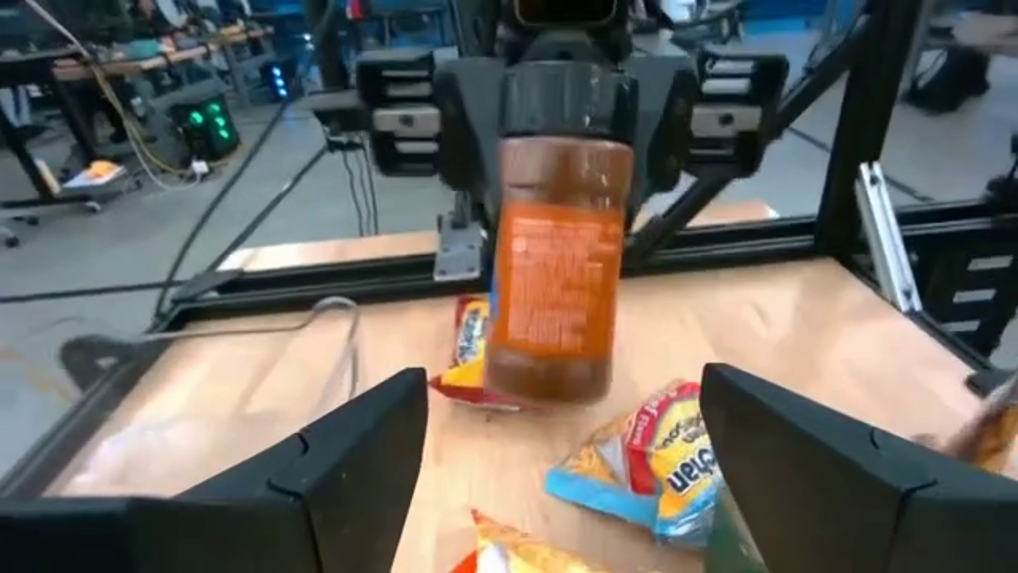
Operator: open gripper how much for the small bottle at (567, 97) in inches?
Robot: 1.4 inches
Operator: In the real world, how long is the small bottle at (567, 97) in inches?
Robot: 3.7 inches
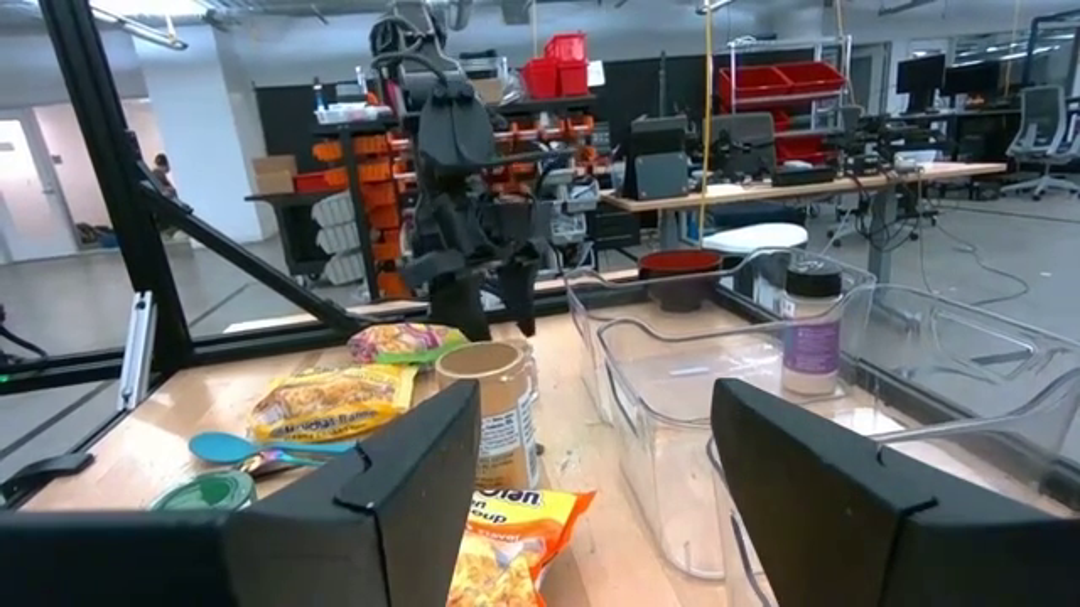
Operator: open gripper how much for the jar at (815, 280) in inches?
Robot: 1.6 inches
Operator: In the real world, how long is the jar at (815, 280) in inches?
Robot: 4.6 inches
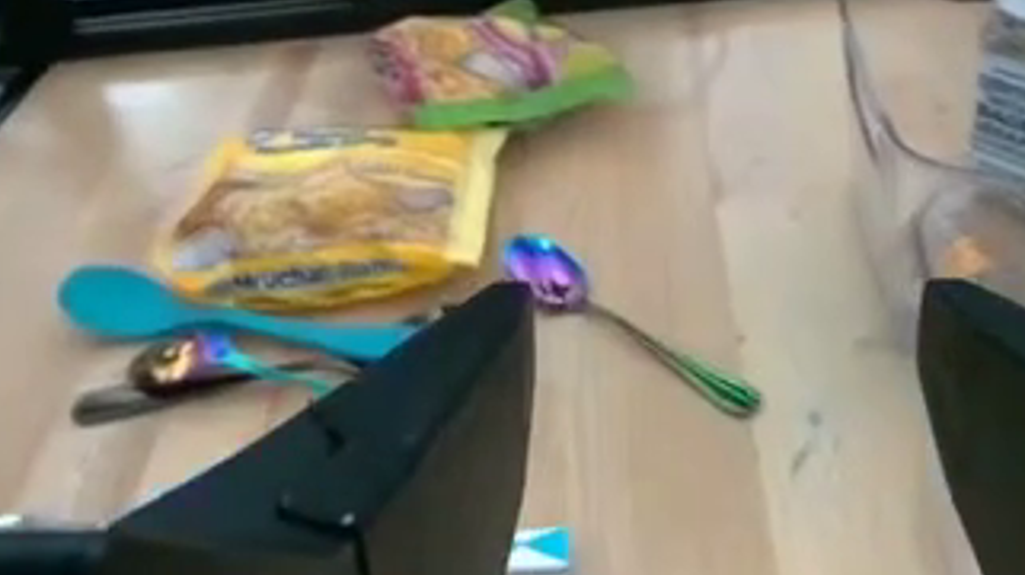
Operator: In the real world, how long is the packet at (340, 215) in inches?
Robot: 5.4 inches
